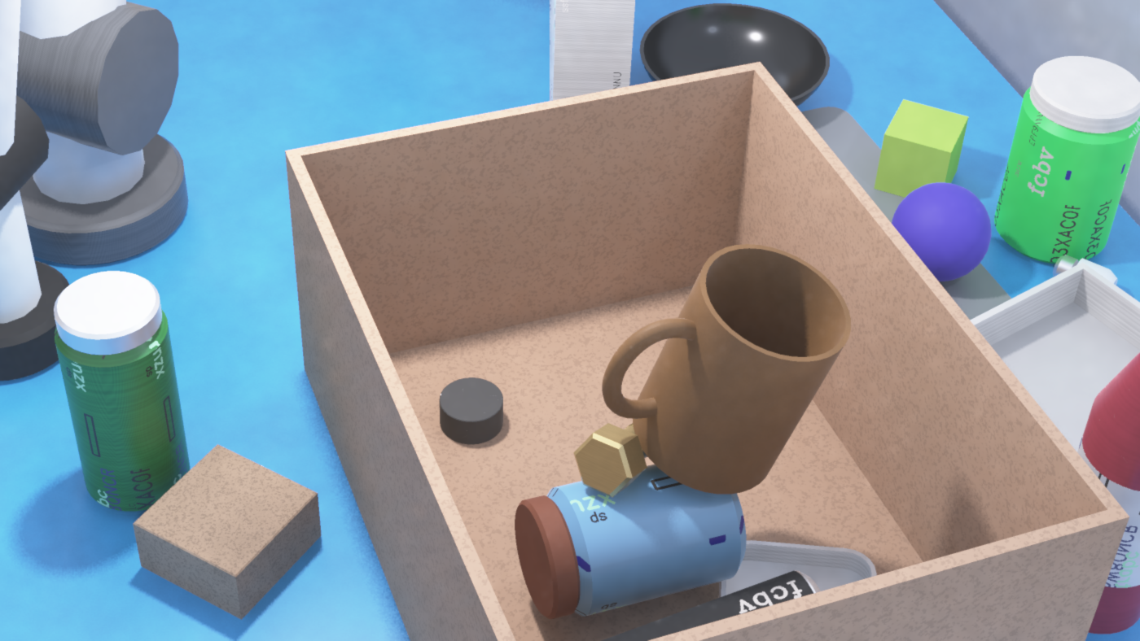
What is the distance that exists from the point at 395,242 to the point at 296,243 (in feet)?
0.208

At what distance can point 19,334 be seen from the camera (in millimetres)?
1095

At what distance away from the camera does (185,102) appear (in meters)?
1.347

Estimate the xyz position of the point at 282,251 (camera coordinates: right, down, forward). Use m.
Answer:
(-0.196, -0.047, 1.218)

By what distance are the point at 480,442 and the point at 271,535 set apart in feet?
0.513

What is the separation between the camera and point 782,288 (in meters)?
0.933

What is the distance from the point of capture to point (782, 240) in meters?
1.111

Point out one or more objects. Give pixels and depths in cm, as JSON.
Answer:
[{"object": "mug", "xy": [726, 381], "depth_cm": 88.1}]

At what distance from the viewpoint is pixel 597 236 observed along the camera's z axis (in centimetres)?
113.9

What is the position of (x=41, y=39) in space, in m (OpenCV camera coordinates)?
(-0.330, -0.176, 1.116)

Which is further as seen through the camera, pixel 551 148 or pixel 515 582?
pixel 551 148

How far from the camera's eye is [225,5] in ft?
4.759

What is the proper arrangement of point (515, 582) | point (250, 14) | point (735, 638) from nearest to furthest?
point (735, 638) → point (515, 582) → point (250, 14)

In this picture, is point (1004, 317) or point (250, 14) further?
point (250, 14)

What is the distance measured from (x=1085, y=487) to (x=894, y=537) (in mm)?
205

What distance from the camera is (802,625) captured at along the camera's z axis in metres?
0.786

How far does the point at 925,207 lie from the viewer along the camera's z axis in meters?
1.178

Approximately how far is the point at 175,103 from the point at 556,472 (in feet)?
1.560
